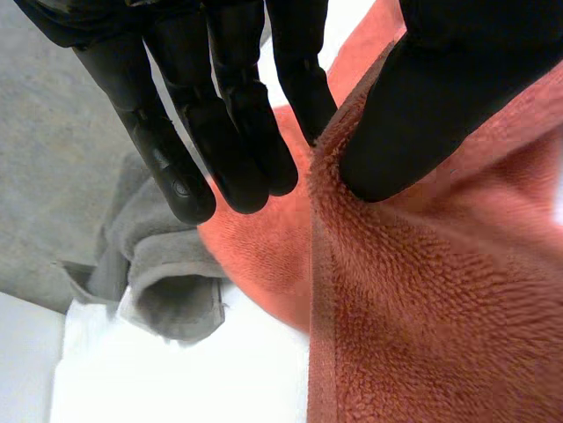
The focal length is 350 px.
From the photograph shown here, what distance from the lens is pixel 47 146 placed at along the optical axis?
0.563 m

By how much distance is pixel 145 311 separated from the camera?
0.308 m

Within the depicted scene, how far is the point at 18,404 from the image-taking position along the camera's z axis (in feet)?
1.352

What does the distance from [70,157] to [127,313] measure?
40.2 cm

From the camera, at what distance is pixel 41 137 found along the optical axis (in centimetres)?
55.6

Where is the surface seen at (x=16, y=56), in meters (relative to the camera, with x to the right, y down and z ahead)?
(-0.399, -0.236, 0.514)

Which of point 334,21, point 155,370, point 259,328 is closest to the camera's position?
point 259,328

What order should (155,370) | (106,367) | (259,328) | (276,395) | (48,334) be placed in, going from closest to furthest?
(276,395), (259,328), (155,370), (106,367), (48,334)

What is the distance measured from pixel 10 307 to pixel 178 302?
1.375 ft

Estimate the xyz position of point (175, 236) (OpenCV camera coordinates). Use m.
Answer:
(-0.101, 0.021, 0.327)

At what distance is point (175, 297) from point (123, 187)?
219mm

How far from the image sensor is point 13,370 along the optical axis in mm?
453

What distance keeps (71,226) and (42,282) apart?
0.372 ft

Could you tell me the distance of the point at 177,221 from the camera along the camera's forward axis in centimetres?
33.9

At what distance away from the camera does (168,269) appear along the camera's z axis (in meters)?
0.288

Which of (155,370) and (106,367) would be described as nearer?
(155,370)

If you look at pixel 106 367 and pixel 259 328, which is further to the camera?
pixel 106 367

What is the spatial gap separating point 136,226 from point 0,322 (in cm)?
35.1

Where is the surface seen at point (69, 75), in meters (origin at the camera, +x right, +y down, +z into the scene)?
(-0.342, -0.224, 0.551)

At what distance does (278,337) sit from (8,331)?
0.498 metres

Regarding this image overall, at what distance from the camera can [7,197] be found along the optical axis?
1.824ft

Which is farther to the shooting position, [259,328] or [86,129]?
[86,129]

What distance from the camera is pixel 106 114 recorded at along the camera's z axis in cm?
59.1
